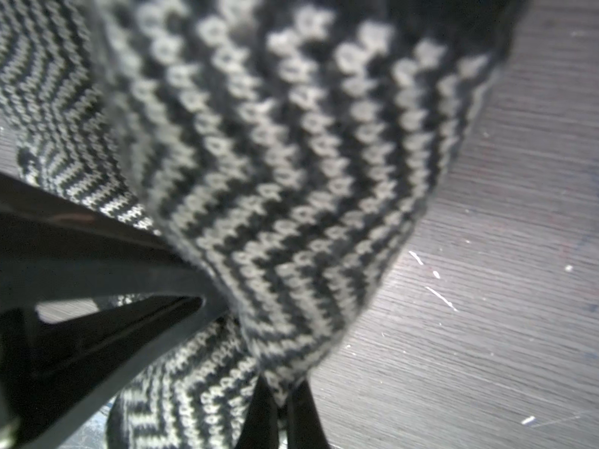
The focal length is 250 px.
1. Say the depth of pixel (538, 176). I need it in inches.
Approximately 4.0 inches.
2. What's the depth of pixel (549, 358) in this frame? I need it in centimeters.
I'd say 13.3 centimeters.
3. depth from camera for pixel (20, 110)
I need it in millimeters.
Depth: 138 millimeters.
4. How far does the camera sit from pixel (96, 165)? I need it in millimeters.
Its depth is about 142 millimeters.
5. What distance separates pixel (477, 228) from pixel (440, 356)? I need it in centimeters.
Best guess: 7.7 centimeters.
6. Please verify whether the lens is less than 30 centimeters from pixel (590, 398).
Yes.
